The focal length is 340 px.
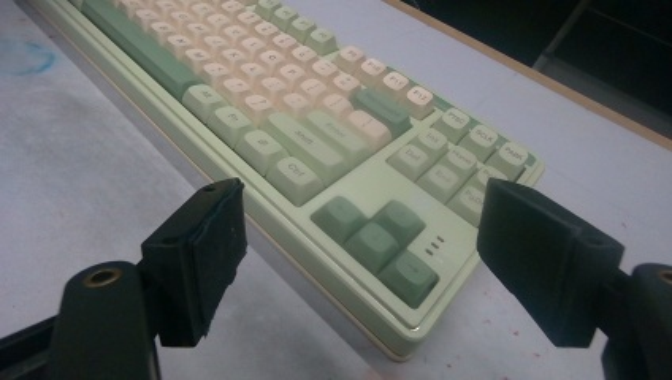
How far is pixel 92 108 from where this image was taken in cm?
19.5

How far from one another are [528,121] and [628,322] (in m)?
0.292

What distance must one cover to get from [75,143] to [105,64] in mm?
59

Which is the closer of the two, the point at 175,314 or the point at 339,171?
the point at 175,314

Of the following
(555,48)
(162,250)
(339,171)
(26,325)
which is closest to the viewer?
(162,250)

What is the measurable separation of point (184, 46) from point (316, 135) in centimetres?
10.3

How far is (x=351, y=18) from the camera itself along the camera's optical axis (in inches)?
14.79

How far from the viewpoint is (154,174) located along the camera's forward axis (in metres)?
0.173

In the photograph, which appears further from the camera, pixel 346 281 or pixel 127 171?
pixel 127 171

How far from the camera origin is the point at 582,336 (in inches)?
2.69

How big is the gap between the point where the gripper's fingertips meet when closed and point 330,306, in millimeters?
60

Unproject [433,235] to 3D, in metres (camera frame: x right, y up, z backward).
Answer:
(0.046, -0.020, -0.156)

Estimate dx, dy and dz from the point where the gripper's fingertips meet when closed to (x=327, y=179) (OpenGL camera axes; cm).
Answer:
(-1.1, 0.9, -5.3)

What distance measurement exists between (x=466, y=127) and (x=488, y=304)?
0.100m

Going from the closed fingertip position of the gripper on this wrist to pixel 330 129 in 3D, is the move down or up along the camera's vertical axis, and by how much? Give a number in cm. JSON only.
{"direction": "up", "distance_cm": 3.6}

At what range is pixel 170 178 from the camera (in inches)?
6.87

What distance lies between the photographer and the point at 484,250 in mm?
93

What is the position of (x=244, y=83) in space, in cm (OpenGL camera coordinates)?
(-5.0, 6.1, -19.4)

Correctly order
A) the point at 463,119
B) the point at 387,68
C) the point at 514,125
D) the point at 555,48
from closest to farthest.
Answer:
1. the point at 463,119
2. the point at 387,68
3. the point at 514,125
4. the point at 555,48

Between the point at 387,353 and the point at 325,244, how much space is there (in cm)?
5.0

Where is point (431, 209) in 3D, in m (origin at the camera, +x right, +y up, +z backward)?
(0.048, -0.009, -0.165)

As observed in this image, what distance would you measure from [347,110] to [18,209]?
0.162 m

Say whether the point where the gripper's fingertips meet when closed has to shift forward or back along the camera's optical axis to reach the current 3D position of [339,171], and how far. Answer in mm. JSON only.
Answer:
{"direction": "forward", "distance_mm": 57}

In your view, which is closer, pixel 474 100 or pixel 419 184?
pixel 419 184

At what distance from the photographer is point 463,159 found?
7.16 inches

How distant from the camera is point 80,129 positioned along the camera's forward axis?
183 mm

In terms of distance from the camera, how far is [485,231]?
0.092 metres
